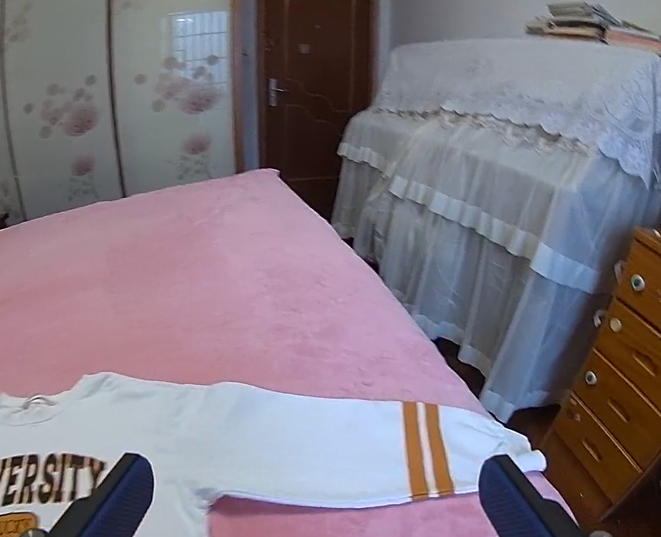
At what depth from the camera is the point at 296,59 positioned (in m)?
2.648

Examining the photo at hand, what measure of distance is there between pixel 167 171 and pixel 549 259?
6.723 ft

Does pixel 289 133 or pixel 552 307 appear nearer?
pixel 552 307

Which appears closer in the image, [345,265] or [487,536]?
[487,536]

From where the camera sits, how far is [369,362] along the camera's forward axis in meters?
0.548

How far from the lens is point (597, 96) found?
79.5 cm

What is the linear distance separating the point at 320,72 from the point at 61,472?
3.004 meters

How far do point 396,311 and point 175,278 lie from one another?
462 millimetres

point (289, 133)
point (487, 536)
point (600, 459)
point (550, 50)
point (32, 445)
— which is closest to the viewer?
point (487, 536)

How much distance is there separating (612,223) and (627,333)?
0.283m

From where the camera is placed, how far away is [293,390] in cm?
49.0

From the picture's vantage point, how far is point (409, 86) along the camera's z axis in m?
1.690

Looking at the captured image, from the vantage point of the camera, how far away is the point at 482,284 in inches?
45.34

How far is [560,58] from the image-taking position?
940mm

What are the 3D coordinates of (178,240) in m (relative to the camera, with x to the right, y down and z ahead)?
(-0.402, -0.086, 0.984)

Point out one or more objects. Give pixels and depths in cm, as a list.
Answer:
- striped sleeve [427,452]: 39.4 cm
- wardrobe [74,91]: 171.6 cm
- sweatshirt [188,446]: 39.4 cm

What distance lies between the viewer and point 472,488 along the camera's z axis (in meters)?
0.344

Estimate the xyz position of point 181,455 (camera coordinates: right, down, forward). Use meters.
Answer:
(-0.171, 0.208, 0.382)
